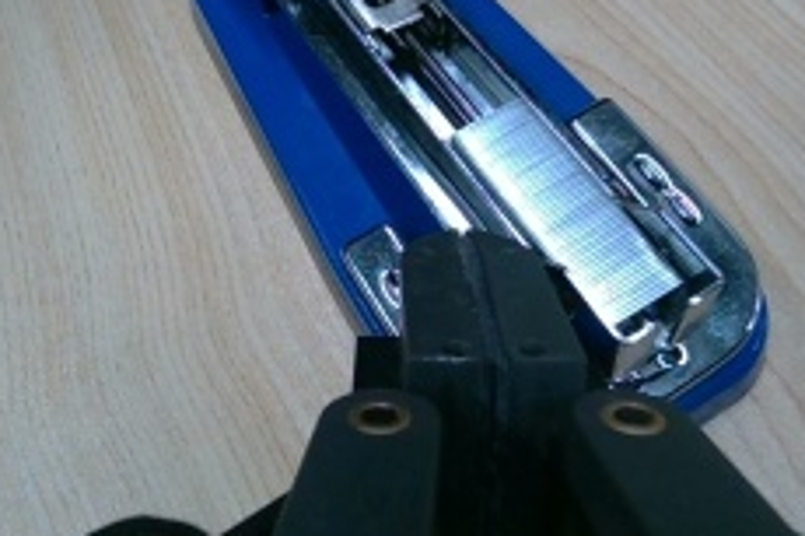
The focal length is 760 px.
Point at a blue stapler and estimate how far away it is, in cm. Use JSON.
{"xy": [432, 127], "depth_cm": 12.0}
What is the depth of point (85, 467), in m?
0.13
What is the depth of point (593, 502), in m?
0.07
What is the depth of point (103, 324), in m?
0.14
